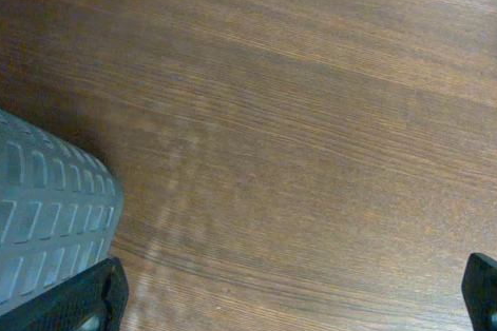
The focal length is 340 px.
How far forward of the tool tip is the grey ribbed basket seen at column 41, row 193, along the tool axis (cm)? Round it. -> About 12 cm.
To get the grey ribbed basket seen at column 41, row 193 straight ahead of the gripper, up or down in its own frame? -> Down.
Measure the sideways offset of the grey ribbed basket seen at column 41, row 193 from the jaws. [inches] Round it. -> Left: 7 in.
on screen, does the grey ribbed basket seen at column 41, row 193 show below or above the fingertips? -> Above.
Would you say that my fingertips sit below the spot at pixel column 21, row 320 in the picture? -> No.
